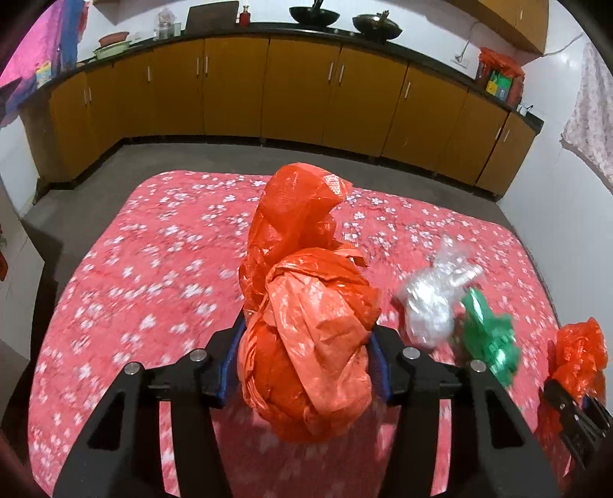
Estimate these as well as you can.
At what distance from the camera does the spot at pixel <497, 203> appear? Answer in a sentence. From the lens, the spot at pixel <497, 203> is about 144.7 centimeters away.
Which is closer to where the photo was taken from, the spot at pixel <302, 106> or the spot at pixel <257, 401>? Answer in a sentence. When the spot at pixel <302, 106> and the spot at pixel <257, 401> are compared by distance to the camera, the closer is the spot at pixel <257, 401>.
Determine whether the spot at pixel <181, 261> is positioned at a distance of less than 7 centimeters from the camera. No
If I drew a straight line from the spot at pixel <198, 248> to the spot at pixel <257, 401>, how long would it be? Answer in a sentence. The spot at pixel <257, 401> lies at a distance from the spot at pixel <198, 248> of about 13.6 centimeters.
Please tell me whether the spot at pixel <451, 312> or the spot at pixel <198, 248> is farther from the camera. Answer in a sentence. Between the spot at pixel <451, 312> and the spot at pixel <198, 248>, the greater distance from the camera belongs to the spot at pixel <198, 248>.
Camera distance of the spot at pixel <259, 385>? Answer in a sentence. The camera is separated from the spot at pixel <259, 385> by 7.4 centimeters.
